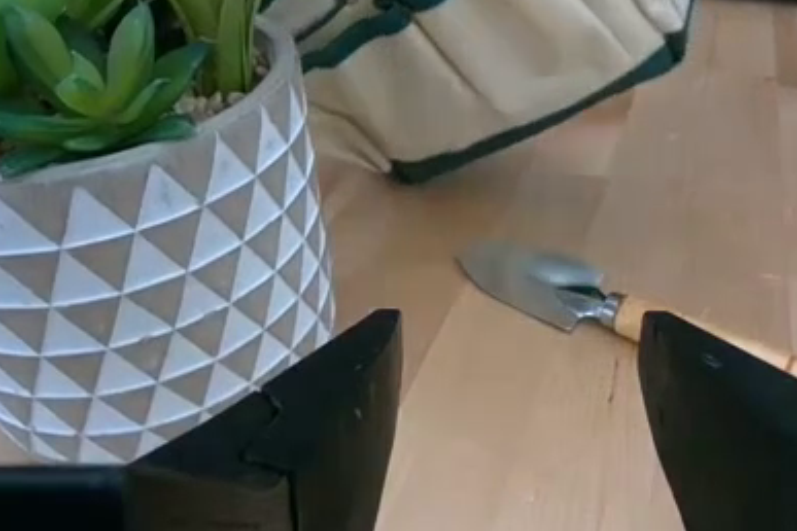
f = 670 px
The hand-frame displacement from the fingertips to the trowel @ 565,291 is 4 centimeters right, 7 centimeters down and 17 centimeters forward.
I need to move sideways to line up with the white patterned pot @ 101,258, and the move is 10 centimeters left.
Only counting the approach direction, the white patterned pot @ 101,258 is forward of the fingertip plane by 6 centimeters.
